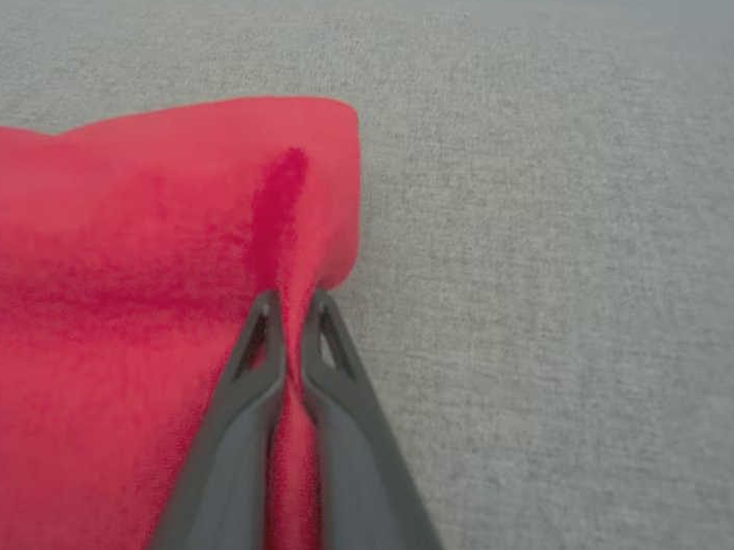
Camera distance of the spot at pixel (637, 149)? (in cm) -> 19.1 centimeters
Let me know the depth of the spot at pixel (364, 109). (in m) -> 0.194 meters
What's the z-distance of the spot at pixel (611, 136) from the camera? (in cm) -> 19.5 centimeters
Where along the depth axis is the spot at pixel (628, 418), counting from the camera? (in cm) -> 12.9 centimeters
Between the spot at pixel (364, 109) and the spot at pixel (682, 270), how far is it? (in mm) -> 113 millimeters
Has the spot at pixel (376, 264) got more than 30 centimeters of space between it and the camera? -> No
